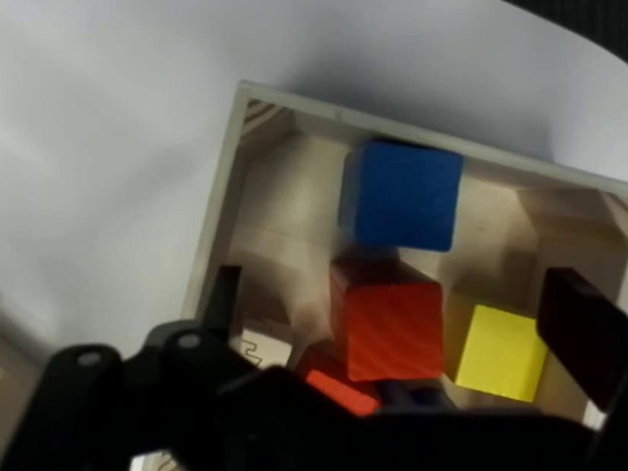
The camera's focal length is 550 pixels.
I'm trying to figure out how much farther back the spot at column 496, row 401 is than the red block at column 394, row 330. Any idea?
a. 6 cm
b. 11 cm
a
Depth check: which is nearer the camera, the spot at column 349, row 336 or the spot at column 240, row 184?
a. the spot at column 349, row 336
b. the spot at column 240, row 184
a
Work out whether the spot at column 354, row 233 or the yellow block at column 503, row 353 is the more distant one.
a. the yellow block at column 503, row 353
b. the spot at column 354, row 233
a
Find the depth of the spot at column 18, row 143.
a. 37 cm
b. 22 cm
b
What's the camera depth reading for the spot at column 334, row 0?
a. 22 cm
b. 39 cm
a
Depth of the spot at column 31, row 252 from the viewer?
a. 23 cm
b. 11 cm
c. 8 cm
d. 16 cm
a
